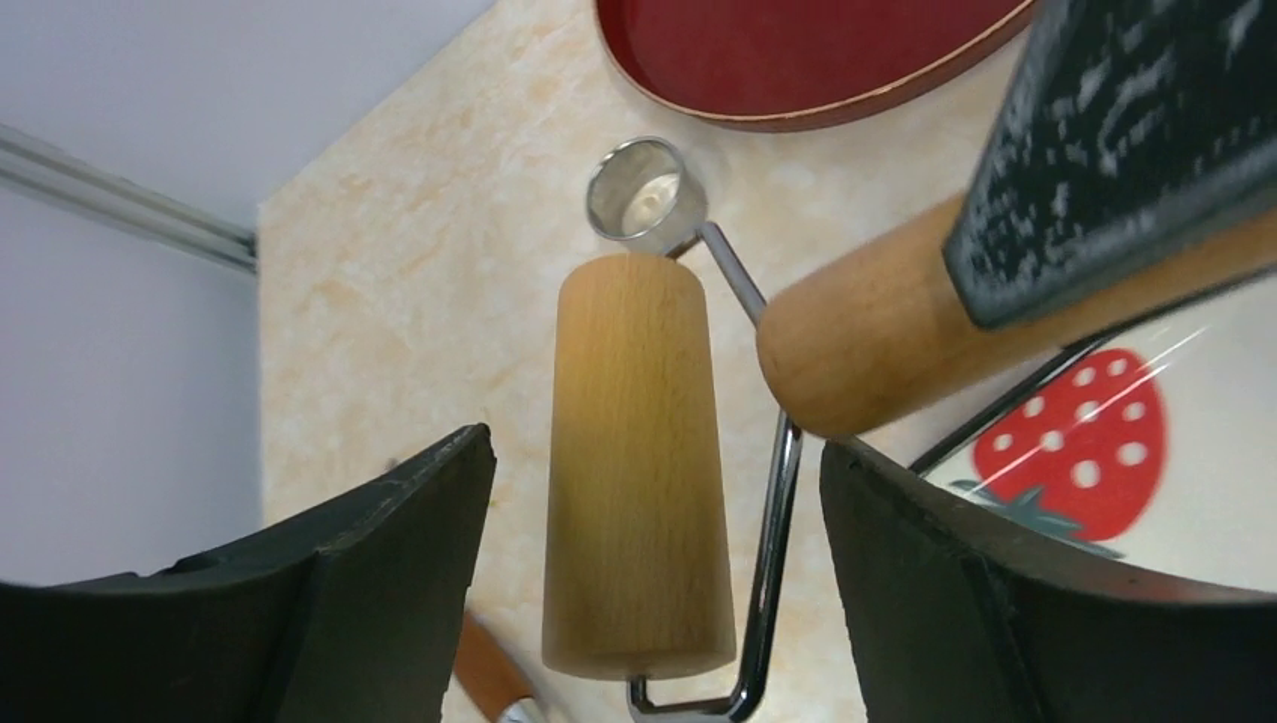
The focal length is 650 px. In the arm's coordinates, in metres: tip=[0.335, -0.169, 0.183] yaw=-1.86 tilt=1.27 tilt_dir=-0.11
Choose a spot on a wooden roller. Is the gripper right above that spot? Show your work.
Wooden roller: pixel (636, 535)
Spot straight below the gripper: (649, 446)
Gap right in the image ≈ 0.008 m
Gap up in the image ≈ -0.022 m
Image right, in the arm's axes = (cos(yaw), sin(yaw)) = (cos(-1.86), sin(-1.86)) = (-0.285, -0.958)
Image up, in the arm's axes = (-sin(yaw), cos(yaw)) = (0.958, -0.285)
Move = gap right × image right + gap up × image up = 0.008 × (-0.285, -0.958) + (-0.022) × (0.958, -0.285) = (-0.023, -0.001) m
New position = tip + move = (0.335, -0.169) + (-0.023, -0.001) = (0.312, -0.170) m
Length of the move = √((-0.023)² + (-0.001)²) = 0.023 m
Lined up (within 0.02 m)? 0.023 ≥ 0.02, so no
